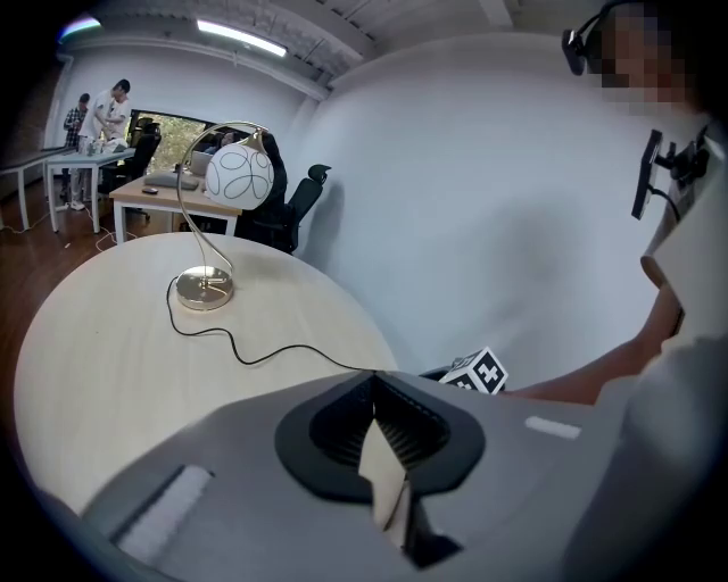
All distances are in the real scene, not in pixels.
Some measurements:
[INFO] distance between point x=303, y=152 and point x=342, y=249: 1.9 meters
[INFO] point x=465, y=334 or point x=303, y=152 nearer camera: point x=465, y=334
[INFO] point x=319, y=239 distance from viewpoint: 1.4 meters
